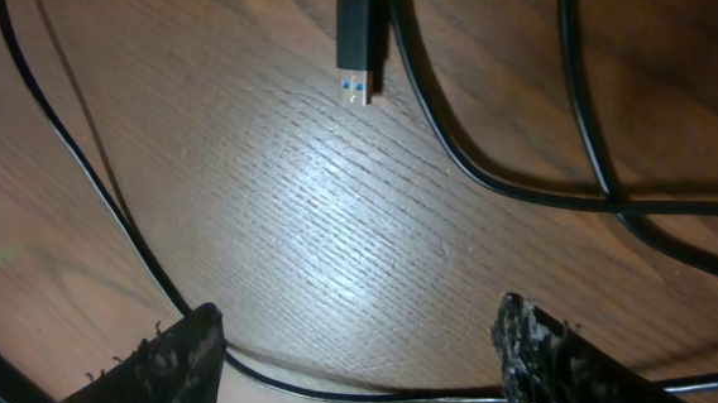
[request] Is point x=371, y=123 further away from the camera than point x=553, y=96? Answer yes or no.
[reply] Yes.
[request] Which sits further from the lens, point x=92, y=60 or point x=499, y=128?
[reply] Probably point x=92, y=60.
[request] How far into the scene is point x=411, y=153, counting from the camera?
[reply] 6.2 inches, roughly.
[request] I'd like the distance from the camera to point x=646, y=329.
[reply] About 6.0 inches.
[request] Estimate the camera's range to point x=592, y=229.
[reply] The depth is 5.7 inches.
